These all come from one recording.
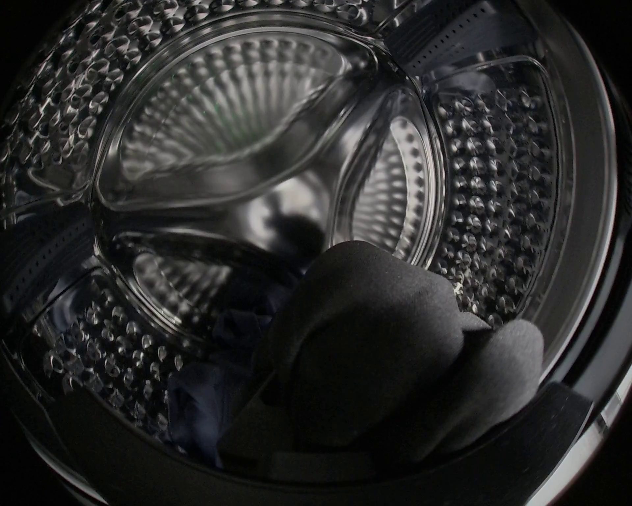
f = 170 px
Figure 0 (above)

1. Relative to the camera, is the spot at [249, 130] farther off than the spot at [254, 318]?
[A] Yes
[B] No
[B] No
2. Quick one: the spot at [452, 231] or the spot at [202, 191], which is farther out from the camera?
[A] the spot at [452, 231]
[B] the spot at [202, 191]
[A] the spot at [452, 231]
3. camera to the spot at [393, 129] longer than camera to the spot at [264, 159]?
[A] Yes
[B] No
[A] Yes
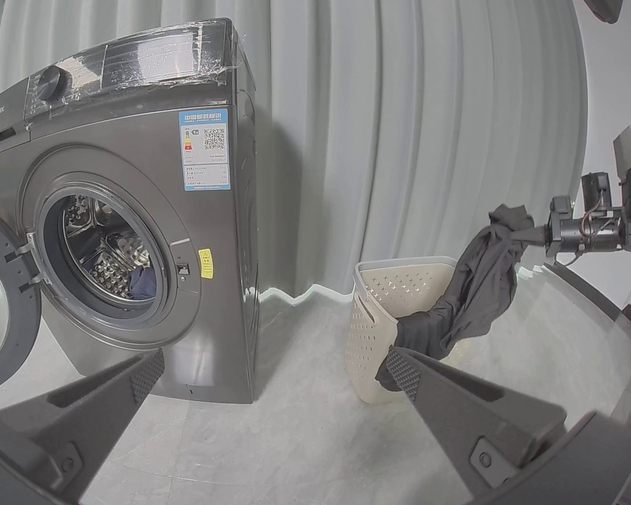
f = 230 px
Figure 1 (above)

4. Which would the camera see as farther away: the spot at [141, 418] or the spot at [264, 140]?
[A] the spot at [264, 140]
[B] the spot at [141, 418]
[A] the spot at [264, 140]
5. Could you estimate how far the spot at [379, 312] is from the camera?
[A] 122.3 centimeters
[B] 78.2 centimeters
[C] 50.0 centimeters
[C] 50.0 centimeters
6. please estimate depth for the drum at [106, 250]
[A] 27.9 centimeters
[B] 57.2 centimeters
[B] 57.2 centimeters
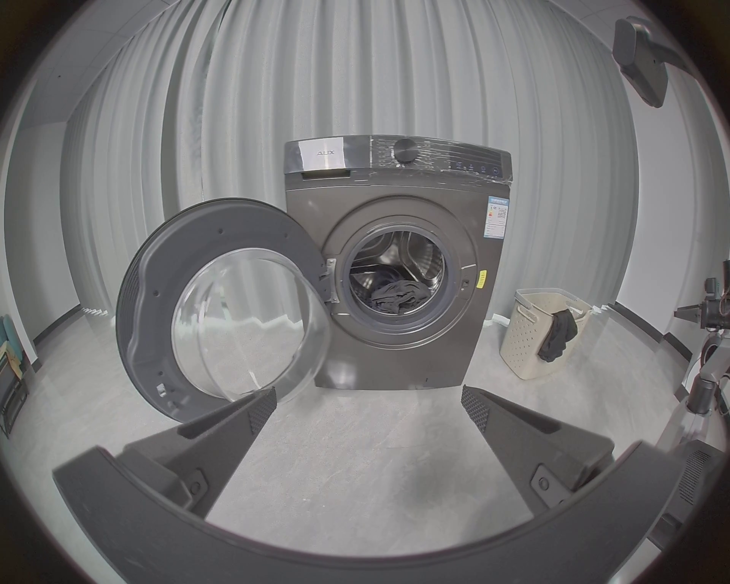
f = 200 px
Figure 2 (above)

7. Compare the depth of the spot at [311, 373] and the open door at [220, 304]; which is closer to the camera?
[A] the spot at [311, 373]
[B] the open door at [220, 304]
[B] the open door at [220, 304]
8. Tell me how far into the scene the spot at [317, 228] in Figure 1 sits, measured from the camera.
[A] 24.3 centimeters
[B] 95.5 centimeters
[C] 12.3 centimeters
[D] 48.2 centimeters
[B] 95.5 centimeters
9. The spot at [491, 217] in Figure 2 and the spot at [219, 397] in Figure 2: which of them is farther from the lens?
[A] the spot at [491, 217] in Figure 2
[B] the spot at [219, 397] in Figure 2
[A] the spot at [491, 217] in Figure 2
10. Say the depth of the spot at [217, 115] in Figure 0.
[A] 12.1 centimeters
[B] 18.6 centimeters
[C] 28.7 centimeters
[A] 12.1 centimeters
